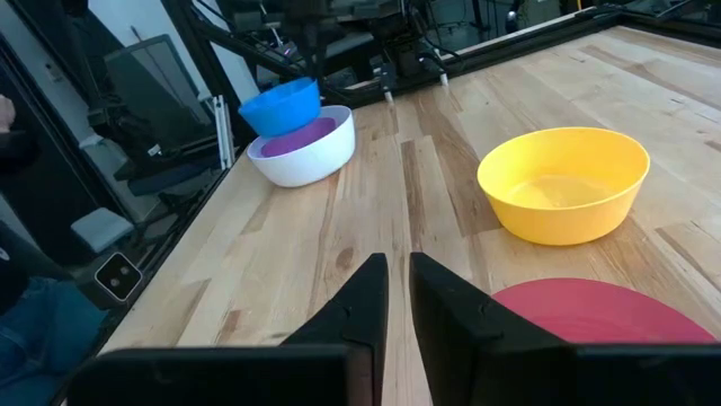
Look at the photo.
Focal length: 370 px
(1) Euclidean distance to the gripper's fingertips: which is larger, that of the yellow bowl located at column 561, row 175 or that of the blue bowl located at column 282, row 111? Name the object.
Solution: The blue bowl.
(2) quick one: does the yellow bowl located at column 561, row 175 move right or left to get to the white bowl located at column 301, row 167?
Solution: Left.
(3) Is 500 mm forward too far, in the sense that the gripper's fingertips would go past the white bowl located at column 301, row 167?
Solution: Yep.
